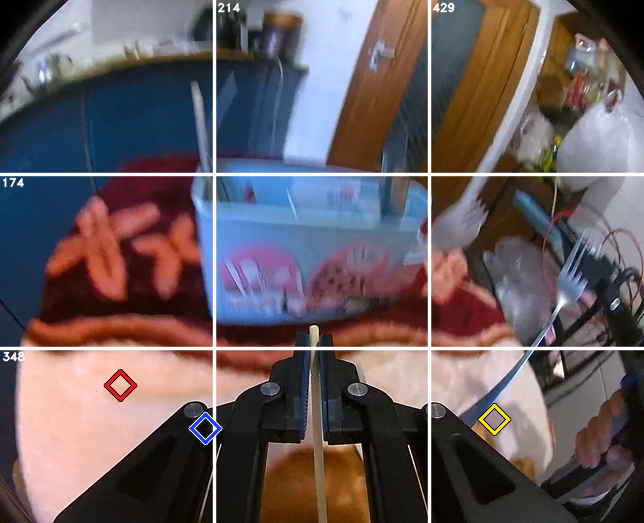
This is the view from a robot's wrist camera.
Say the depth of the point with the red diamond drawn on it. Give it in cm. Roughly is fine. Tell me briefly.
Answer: About 13 centimeters from the camera.
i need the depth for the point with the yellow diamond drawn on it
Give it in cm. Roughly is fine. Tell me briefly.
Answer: It's 18 centimeters away.
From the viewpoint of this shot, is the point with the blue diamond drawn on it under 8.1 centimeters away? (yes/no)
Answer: yes
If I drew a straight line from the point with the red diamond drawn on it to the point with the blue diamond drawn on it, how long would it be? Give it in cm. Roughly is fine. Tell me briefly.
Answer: 13 centimeters or so.
